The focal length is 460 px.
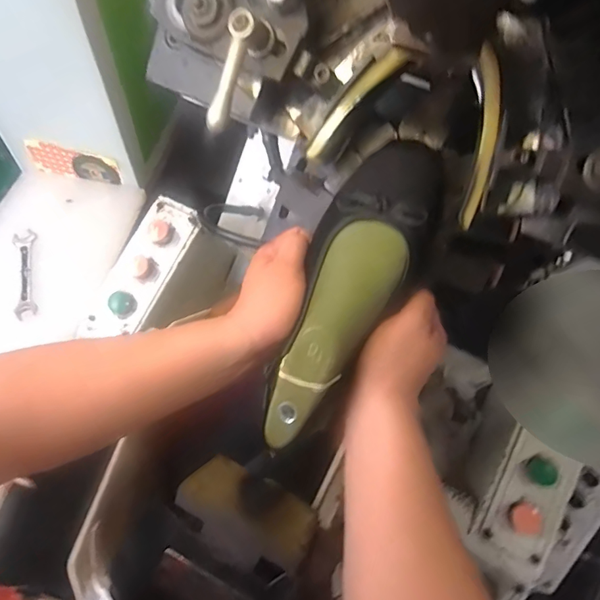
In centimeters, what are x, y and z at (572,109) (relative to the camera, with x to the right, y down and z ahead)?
(19.4, -13.5, 32.6)

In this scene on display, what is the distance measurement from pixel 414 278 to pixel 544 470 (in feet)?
1.145

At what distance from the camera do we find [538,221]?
35.5 cm

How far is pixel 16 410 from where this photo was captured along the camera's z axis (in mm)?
318

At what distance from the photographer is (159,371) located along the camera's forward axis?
0.363 m

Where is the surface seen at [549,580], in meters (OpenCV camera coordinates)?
(0.446, 0.503, 0.824)

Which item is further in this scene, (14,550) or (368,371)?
(14,550)

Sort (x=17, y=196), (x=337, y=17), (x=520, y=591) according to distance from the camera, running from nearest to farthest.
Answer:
1. (x=337, y=17)
2. (x=520, y=591)
3. (x=17, y=196)

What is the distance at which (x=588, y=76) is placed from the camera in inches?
12.37

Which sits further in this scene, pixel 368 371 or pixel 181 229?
pixel 181 229

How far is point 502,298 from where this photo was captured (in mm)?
736

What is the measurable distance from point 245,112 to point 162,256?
0.388 m

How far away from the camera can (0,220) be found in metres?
0.817

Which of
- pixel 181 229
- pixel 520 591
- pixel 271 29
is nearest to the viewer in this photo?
pixel 271 29

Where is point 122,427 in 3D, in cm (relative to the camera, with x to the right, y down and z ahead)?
(-14.3, 10.2, 36.8)

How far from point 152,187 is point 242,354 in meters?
0.608

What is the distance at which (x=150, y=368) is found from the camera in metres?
0.361

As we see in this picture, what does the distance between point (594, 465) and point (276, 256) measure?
2.334ft

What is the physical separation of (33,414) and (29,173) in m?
0.728

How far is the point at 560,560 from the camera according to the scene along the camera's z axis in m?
0.808

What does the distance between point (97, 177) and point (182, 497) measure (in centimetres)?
69.9

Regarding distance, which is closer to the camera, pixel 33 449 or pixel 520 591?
pixel 33 449

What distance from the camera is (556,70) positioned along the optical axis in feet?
1.052
